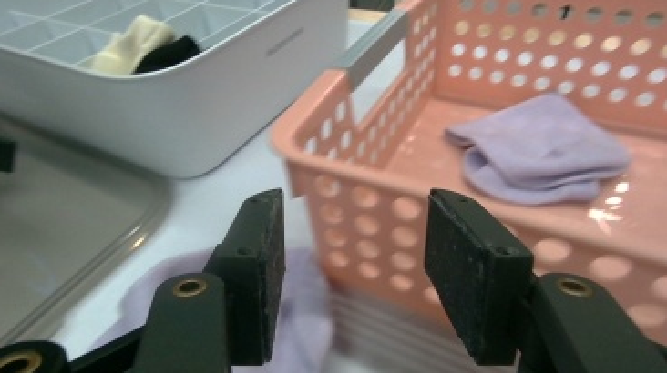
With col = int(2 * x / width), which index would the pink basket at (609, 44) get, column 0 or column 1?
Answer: column 1
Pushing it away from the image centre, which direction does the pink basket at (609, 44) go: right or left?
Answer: right
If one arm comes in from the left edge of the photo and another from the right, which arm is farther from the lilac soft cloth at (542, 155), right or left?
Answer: left
